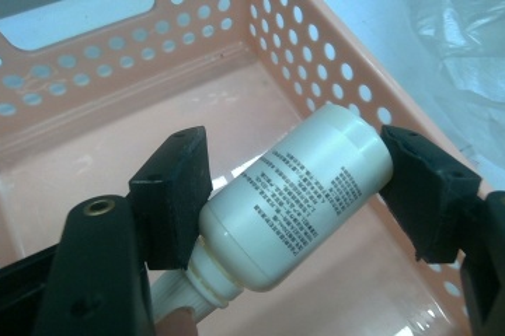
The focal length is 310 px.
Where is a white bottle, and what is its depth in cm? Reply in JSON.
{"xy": [285, 205], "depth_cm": 7.0}
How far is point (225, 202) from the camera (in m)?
0.07
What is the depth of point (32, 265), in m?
0.06
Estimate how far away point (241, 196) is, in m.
0.07
